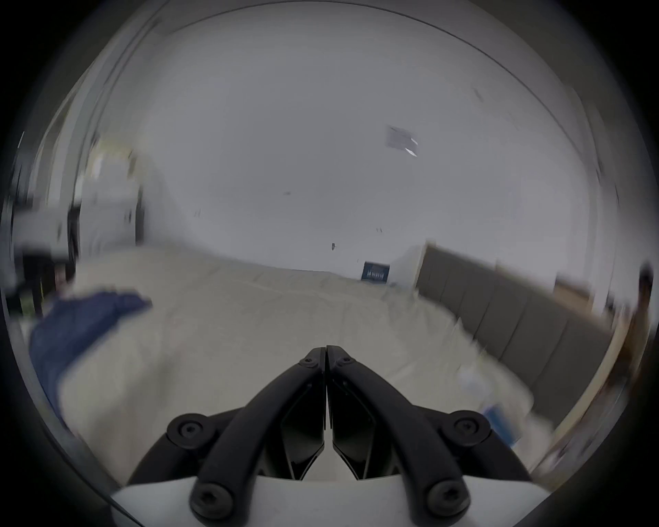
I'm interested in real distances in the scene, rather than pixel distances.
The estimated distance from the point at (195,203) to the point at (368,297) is 1.295 m.
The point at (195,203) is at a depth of 1.125 m.
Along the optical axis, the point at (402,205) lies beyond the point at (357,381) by 1.130 m.
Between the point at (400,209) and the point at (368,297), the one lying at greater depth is the point at (400,209).
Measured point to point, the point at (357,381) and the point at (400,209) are 1.289 m apart.
